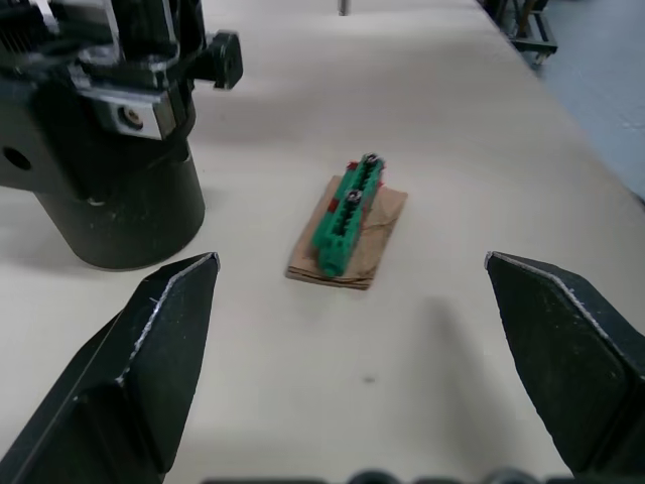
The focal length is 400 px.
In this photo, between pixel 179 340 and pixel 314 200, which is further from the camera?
pixel 314 200

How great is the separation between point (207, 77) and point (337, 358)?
81 millimetres

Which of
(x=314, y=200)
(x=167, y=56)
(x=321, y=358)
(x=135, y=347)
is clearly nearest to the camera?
(x=135, y=347)

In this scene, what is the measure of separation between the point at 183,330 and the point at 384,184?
104 mm

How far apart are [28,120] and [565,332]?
11.0 cm

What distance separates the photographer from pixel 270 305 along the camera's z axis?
0.119m

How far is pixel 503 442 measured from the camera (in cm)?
9.2

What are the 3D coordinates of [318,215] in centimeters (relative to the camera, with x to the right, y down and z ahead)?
(-0.1, -0.9, 14.4)

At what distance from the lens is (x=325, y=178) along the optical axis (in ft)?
0.527

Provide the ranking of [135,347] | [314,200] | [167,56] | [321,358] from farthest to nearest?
[314,200]
[321,358]
[167,56]
[135,347]

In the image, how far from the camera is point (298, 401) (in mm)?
98

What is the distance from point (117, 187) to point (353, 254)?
0.071 meters

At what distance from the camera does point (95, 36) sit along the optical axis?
0.337 feet

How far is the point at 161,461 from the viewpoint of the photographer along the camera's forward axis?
68 millimetres

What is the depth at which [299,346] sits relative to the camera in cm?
10.9

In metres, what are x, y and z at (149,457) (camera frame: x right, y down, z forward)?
(-0.029, 0.037, 0.066)

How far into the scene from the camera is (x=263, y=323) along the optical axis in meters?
0.114

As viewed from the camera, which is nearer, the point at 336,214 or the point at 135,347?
the point at 135,347

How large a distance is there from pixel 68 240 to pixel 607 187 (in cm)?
19.9

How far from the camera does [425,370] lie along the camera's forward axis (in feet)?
0.344

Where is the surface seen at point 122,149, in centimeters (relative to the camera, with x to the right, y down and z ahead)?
(-4.8, -2.2, 9.6)

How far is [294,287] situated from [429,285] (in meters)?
0.042

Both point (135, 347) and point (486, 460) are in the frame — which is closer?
point (135, 347)
